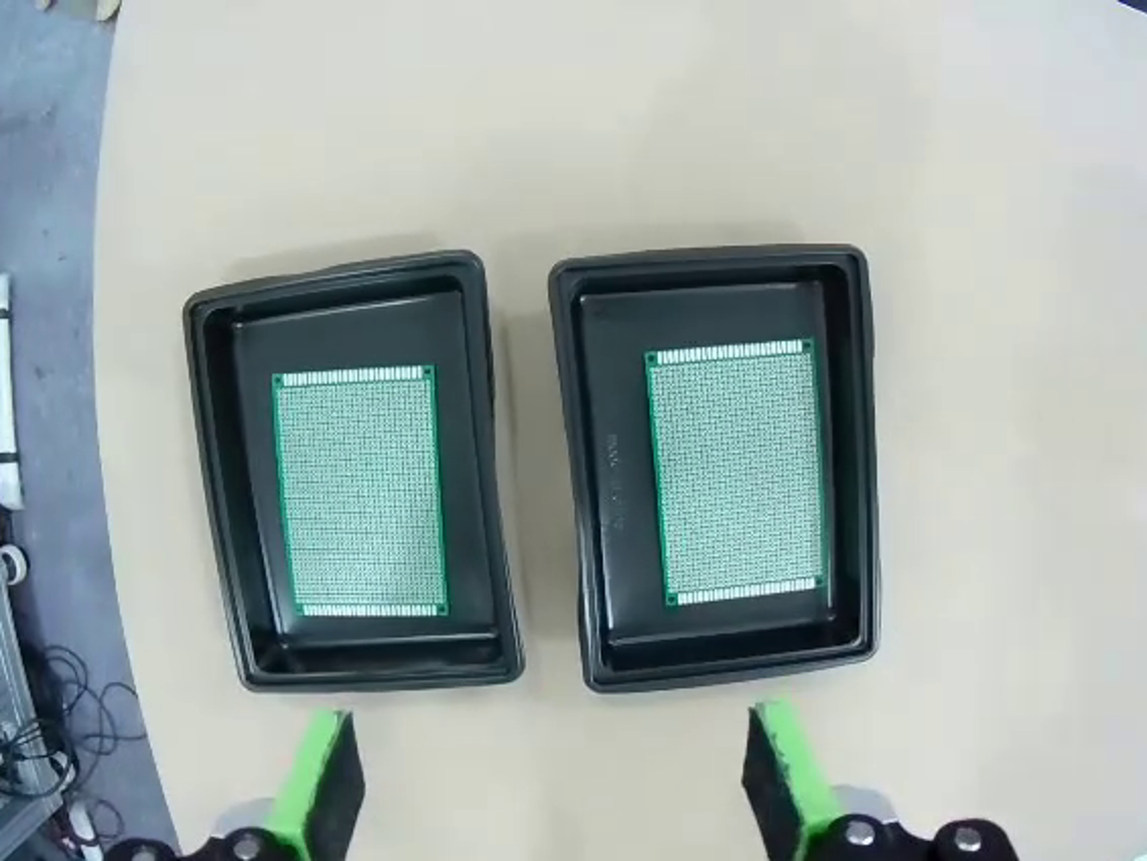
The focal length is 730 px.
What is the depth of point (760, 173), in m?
0.306
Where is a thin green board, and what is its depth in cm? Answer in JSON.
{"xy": [356, 431], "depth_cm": 33.1}
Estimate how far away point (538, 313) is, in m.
0.322
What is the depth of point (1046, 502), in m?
0.330
